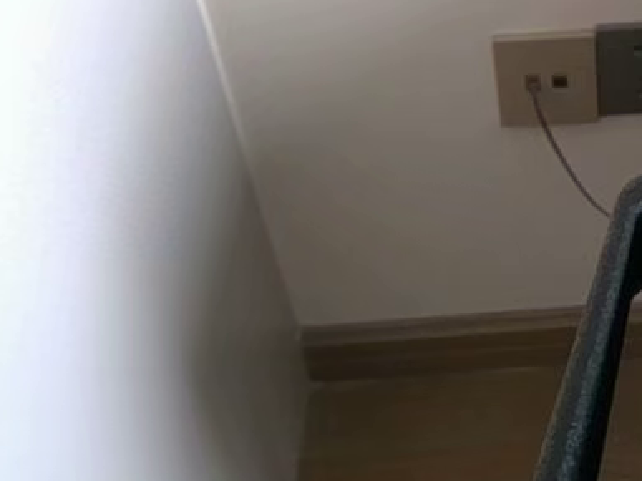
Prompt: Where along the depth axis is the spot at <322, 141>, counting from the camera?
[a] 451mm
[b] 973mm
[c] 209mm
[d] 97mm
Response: [b] 973mm

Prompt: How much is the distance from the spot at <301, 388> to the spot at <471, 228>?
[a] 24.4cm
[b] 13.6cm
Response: [a] 24.4cm

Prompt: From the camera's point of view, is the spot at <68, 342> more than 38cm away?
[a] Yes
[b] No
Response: [a] Yes

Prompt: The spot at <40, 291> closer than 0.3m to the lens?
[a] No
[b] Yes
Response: [a] No

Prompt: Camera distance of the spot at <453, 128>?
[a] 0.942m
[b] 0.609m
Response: [a] 0.942m

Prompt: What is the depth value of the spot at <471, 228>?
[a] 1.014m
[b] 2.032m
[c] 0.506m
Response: [a] 1.014m

